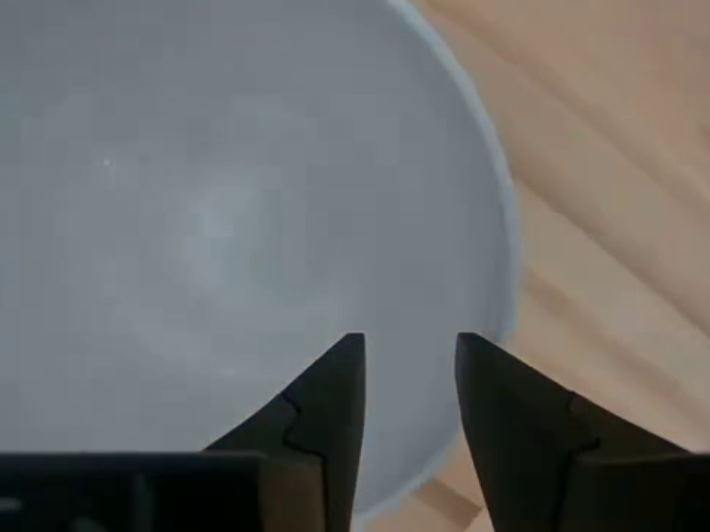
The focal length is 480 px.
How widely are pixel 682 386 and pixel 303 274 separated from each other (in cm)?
15.6

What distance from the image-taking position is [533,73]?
163 mm

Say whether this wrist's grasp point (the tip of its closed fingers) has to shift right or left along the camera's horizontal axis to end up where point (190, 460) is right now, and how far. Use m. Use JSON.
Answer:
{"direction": "left", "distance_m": 0.027}

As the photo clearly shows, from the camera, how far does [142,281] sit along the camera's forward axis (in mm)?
175

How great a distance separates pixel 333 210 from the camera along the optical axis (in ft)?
0.57

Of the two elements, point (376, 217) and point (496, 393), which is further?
point (376, 217)

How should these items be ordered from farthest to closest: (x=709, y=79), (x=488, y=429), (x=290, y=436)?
(x=709, y=79), (x=488, y=429), (x=290, y=436)

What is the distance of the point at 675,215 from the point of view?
170mm

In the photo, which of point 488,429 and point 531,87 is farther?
point 531,87

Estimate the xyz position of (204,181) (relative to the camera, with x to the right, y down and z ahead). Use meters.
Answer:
(-0.054, -0.031, 0.174)

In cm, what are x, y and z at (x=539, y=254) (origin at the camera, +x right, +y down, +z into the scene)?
(6.9, -0.4, 17.6)

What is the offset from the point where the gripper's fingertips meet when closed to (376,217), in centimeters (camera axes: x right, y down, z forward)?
(-0.7, -3.6, 6.1)

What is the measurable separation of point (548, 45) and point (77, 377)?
19.3 cm

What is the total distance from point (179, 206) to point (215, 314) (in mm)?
42

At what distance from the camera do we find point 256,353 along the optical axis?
0.18 metres

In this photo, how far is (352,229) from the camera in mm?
174

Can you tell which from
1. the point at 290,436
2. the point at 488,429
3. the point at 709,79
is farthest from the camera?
the point at 709,79

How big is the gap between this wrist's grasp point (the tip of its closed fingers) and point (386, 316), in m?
0.06

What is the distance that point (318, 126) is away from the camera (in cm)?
16.6

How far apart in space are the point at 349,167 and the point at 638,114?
10.4 centimetres

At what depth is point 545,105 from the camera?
16.5 centimetres

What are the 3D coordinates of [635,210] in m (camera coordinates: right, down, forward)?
(0.103, -0.020, 0.171)

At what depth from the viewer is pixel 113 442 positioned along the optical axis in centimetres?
15.1

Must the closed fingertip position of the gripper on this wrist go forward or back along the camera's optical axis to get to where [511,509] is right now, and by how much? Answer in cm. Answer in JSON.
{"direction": "back", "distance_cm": 3.3}

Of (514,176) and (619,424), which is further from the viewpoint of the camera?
(514,176)

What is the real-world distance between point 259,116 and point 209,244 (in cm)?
5.0

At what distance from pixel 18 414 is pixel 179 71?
11.8 cm
